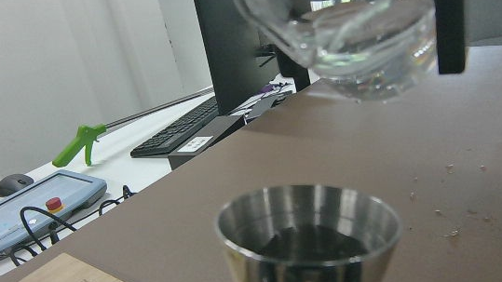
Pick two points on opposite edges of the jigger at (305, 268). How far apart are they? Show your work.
Actual size ≈ 4.0 cm
Edges: (230, 268), (385, 268)
Apparent size = 385 - 230 = 155 px
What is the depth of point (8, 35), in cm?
233.1
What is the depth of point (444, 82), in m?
0.917
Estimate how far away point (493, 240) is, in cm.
43.6
